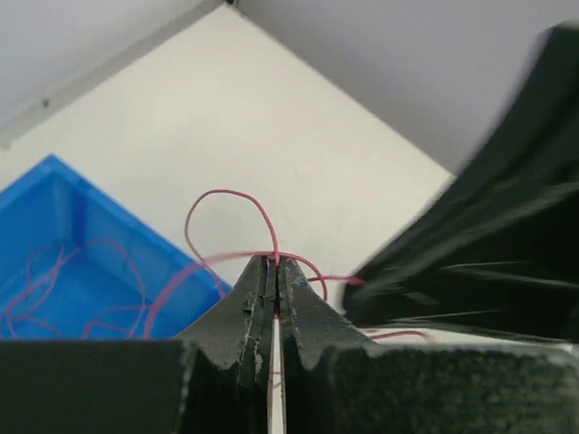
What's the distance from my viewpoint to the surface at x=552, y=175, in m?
0.13
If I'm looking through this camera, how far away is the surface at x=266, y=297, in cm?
10
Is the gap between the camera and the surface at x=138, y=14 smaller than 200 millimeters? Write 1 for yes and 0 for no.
0
